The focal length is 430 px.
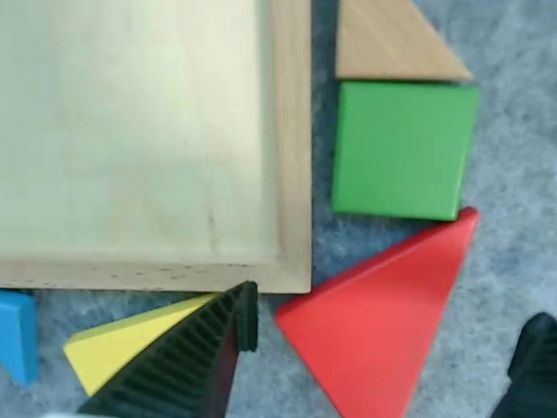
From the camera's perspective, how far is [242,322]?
0.11 m

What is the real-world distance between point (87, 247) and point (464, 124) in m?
0.12

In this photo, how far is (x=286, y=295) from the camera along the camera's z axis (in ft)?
0.46

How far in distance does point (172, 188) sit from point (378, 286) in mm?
69

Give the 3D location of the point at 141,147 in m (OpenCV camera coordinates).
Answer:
(-0.041, -0.018, 0.128)

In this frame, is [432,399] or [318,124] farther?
[432,399]

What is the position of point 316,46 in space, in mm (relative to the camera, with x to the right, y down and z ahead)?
(10, -44, 118)

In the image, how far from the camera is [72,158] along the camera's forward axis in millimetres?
131

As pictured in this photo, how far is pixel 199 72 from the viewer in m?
0.12

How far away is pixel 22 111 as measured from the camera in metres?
0.13

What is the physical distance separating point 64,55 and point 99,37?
11mm

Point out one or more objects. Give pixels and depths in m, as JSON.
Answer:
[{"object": "square wooden tray", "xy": [293, 139], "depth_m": 0.117}, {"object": "red triangle", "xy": [377, 318], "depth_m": 0.130}]

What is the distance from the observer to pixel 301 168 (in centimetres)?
12.0

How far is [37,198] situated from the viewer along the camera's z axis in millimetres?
136

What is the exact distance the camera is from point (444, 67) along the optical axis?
0.11 meters

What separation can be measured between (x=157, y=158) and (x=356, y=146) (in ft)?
0.19
